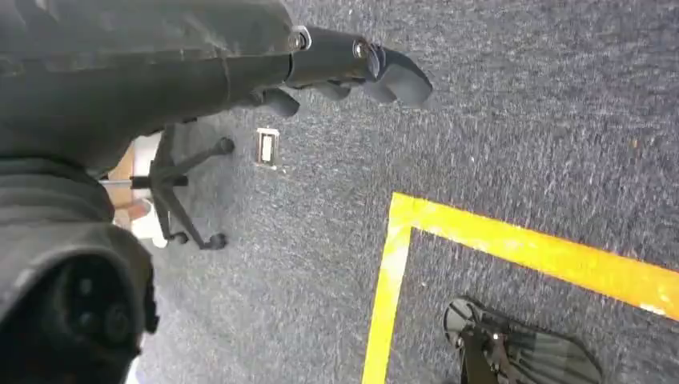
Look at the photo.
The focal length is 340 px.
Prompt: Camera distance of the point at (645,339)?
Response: ~412 mm.

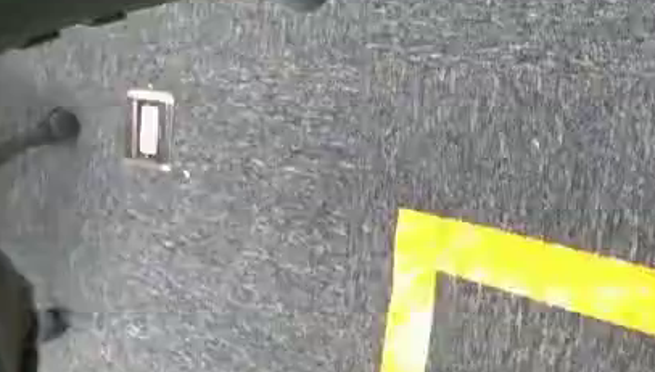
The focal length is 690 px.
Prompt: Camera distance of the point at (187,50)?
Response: ~848 mm.

